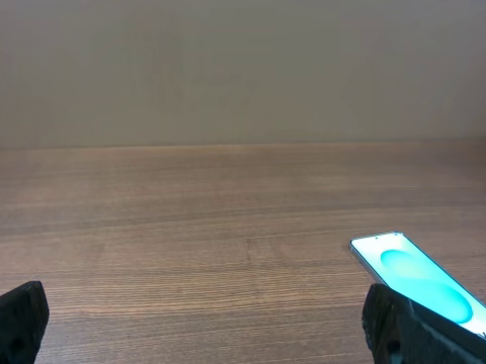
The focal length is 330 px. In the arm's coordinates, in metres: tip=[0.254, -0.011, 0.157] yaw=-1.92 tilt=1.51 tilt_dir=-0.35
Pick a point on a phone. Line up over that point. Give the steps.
Phone: pixel (403, 268)
Spot straight below the gripper: below the image
Offset right in the image: about 0.198 m
Offset up in the image: about 0.181 m
Image right, in the arm's axes = (cos(yaw), sin(yaw)) = (cos(-1.92), sin(-1.92)) = (-0.342, -0.940)
Image up, in the arm's axes = (-sin(yaw), cos(yaw)) = (0.940, -0.342)
Move = offset right * image right + offset up * image up = 0.198 * (-0.342, -0.940) + 0.181 * (0.940, -0.342) = (0.102, -0.248) m
New position = tip + move = (0.254, -0.011) + (0.102, -0.248) = (0.356, -0.259) m
Distance to move = sqrt(0.102^2 + (-0.248)^2) = 0.268 m
Lined up before moving (within 0.02 m)? 0.268 >= 0.02, so no
